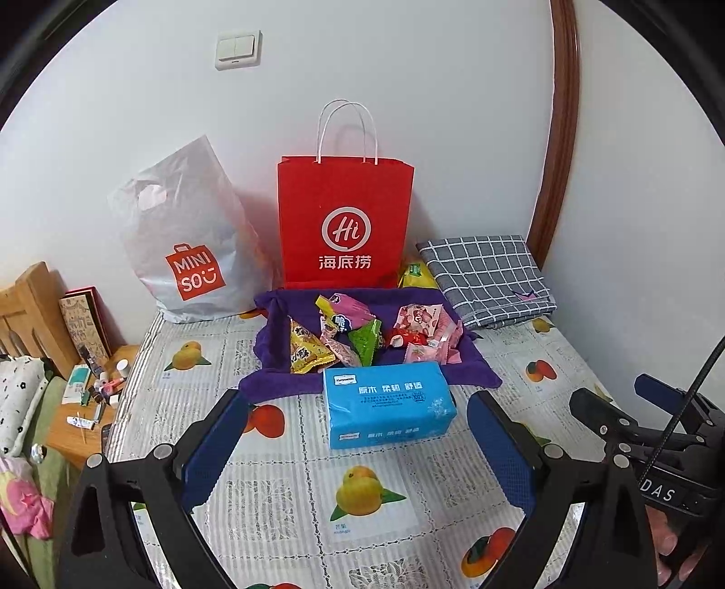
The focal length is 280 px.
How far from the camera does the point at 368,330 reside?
40.6 cm

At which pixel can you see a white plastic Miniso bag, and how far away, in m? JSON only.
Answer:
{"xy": [190, 244], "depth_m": 0.370}

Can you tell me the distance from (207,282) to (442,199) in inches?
20.93

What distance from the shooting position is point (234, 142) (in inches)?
16.82

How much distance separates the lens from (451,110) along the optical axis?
46.3cm

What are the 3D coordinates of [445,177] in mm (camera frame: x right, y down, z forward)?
(201, -316, 562)

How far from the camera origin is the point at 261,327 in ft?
1.54

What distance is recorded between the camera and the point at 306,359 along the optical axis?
0.39 m

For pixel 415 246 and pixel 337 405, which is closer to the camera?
pixel 337 405

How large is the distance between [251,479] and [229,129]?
57.9 centimetres

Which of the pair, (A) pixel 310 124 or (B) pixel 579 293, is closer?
(A) pixel 310 124

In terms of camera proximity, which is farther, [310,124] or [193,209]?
[310,124]

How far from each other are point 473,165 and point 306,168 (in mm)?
412

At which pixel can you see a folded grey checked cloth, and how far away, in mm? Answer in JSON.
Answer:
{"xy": [490, 276], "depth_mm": 595}

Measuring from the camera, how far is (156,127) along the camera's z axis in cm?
35.0

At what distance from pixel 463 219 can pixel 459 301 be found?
0.26 metres

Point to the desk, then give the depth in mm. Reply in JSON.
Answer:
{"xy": [281, 507], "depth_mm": 243}

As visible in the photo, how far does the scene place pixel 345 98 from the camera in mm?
419

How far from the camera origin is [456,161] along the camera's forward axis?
540mm

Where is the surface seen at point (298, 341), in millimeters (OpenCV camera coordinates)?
(-85, 38, 389)
